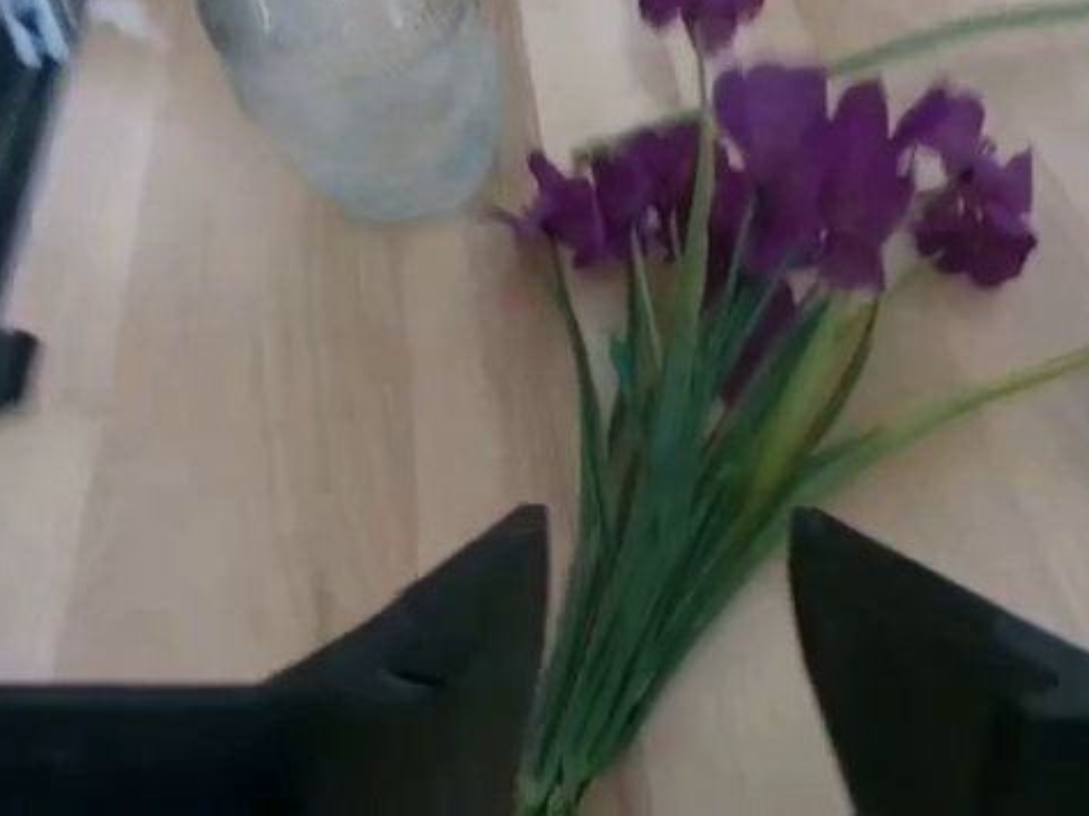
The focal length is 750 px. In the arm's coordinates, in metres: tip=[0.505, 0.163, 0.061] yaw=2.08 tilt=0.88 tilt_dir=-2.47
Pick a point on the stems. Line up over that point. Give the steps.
Stems: pixel (658, 506)
Where the gripper would land: (707, 619)
Error right in the picture ≈ -0.008 m
Error up in the picture ≈ 0.022 m
Picture right, in the arm's axes = (cos(yaw), sin(yaw)) = (cos(2.08), sin(2.08)) = (-0.487, 0.873)
Picture up, in the arm's axes = (-sin(yaw), cos(yaw)) = (-0.873, -0.487)
Move = error right · picture right + error up · picture up = -0.008 · (-0.487, 0.873) + 0.022 · (-0.873, -0.487) = (-0.015, -0.018) m
Target = tip + move = (0.505, 0.163) + (-0.015, -0.018) = (0.490, 0.145) m
Length of the move = √((-0.015)² + (-0.018)²) = 0.023 m
Already lined up (within 0.02 m)? 0.023 ≥ 0.02, so no
